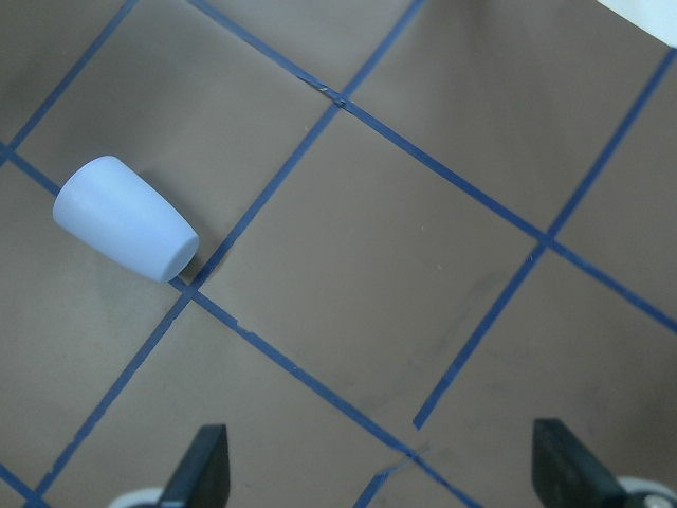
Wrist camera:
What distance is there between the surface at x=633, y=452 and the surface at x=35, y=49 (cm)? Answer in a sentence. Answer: The distance of the surface at x=633, y=452 from the surface at x=35, y=49 is about 70.3 centimetres.
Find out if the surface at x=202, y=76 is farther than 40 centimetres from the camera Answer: yes
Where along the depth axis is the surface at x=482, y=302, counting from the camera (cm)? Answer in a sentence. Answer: The camera's distance to the surface at x=482, y=302 comes out to 45.9 centimetres.
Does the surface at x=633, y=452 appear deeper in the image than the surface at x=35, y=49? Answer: no
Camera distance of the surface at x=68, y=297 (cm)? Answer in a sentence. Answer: The surface at x=68, y=297 has a depth from the camera of 47.4 centimetres.
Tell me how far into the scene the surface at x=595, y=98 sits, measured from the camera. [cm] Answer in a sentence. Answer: The z-distance from the camera to the surface at x=595, y=98 is 47.8 centimetres.
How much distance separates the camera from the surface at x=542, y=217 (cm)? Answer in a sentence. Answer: From the lens, the surface at x=542, y=217 is about 46.6 centimetres away.
